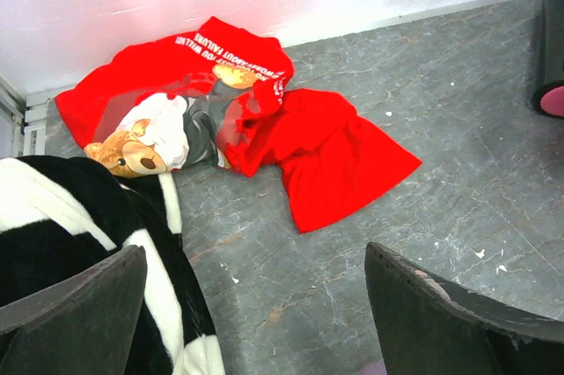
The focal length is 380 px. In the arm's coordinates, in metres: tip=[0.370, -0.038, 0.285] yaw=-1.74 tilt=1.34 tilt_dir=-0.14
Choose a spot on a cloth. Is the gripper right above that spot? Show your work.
Cloth: at (194, 84)
Spot straight below the gripper: (286, 338)
Error right in the image: about -0.095 m
Error up in the image: about 0.285 m
Image right, in the arm's axes = (cos(yaw), sin(yaw)) = (cos(-1.74), sin(-1.74)) = (-0.168, -0.986)
Image up, in the arm's axes = (-sin(yaw), cos(yaw)) = (0.986, -0.168)
Move = error right * image right + error up * image up = -0.095 * (-0.168, -0.986) + 0.285 * (0.986, -0.168) = (0.297, 0.046) m
New position = tip + move = (0.370, -0.038) + (0.297, 0.046) = (0.667, 0.008) m
Distance to move = sqrt(0.297^2 + 0.046^2) = 0.301 m
Lined up (within 0.02 m)? 0.301 >= 0.02, so no
